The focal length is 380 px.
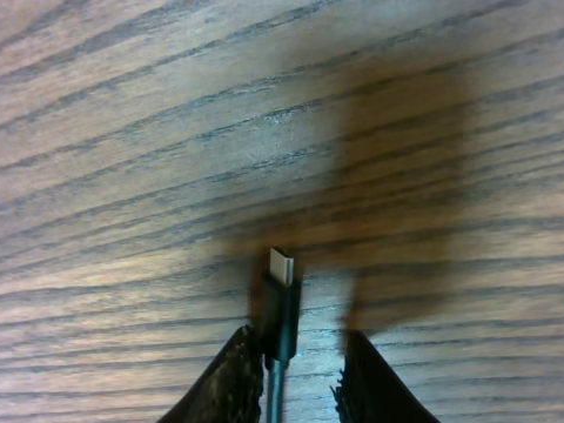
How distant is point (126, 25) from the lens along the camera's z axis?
0.275 feet

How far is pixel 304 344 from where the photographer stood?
104 millimetres

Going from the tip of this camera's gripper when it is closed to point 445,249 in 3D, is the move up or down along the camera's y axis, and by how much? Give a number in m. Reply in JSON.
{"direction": "up", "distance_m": 0.025}

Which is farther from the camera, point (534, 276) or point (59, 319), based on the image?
point (59, 319)

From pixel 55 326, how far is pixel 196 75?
0.275 feet

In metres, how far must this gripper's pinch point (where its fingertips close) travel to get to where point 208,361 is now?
0.033

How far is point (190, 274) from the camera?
10.2cm

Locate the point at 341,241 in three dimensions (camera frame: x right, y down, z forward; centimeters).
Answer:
(1.5, 0.7, 9.3)

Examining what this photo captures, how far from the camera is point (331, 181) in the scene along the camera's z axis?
0.289 ft

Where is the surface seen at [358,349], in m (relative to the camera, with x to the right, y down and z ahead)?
(0.016, 0.029, 0.079)

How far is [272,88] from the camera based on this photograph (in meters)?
0.083

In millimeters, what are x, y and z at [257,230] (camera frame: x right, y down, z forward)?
(-6, 5, 95)

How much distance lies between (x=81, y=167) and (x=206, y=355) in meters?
0.060

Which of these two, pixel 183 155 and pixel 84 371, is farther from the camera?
pixel 84 371

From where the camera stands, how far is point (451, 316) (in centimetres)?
9.5

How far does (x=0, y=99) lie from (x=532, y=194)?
0.412 feet

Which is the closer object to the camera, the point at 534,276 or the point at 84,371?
the point at 534,276

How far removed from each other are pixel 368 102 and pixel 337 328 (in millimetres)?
58

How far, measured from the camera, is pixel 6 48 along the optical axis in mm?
90

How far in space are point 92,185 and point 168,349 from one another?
5.0 centimetres

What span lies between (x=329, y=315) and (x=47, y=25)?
94 millimetres

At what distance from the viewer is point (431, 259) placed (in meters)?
0.091

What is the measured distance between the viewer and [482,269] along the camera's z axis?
9.0 cm

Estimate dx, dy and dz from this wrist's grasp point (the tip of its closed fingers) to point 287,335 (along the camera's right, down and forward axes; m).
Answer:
(-0.005, -0.002, 0.005)

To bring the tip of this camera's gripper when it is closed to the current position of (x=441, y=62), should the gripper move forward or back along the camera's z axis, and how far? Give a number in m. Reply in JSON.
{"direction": "back", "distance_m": 0.019}
